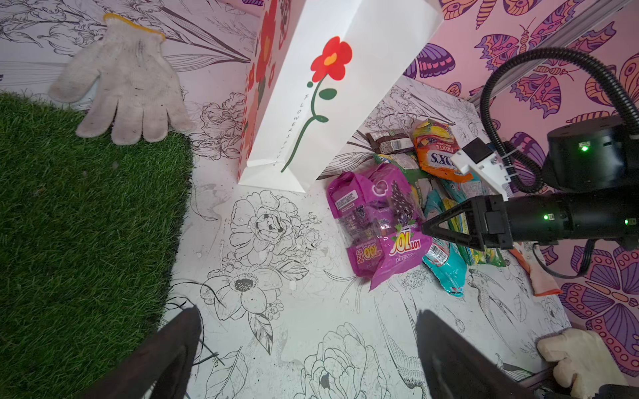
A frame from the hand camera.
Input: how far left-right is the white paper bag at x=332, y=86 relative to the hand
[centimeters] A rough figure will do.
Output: right: 3
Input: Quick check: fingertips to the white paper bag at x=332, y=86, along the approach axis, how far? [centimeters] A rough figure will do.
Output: 17
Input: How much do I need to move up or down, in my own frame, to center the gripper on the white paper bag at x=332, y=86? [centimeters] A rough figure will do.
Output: up: 8
